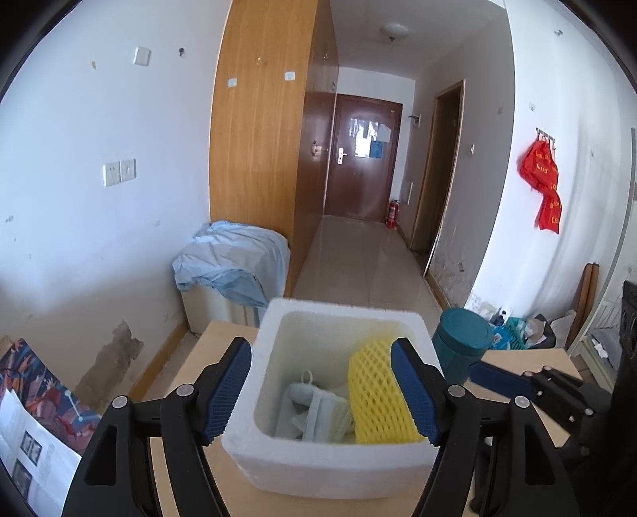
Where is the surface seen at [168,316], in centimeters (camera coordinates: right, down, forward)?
(-85.5, 22.4, 117.9)

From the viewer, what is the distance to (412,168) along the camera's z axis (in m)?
3.031

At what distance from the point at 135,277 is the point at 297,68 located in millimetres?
1402

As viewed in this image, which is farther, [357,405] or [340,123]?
[340,123]

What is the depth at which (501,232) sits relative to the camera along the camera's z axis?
125.6 cm

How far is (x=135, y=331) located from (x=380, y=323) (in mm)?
1154

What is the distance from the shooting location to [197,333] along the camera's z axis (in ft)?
4.533

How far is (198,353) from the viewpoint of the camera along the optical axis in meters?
0.383

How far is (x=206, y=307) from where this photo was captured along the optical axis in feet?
4.102

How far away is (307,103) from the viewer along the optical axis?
48.17 inches

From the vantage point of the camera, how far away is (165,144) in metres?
0.885

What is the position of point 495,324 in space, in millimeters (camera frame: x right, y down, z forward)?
(1347, 365, 1504)

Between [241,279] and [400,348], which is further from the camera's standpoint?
[241,279]

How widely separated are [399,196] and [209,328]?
12.428ft

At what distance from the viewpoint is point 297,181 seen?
142.7 cm

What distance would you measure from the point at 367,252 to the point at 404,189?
4.663 ft

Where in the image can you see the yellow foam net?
(378,398)

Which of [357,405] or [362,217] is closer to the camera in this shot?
[357,405]
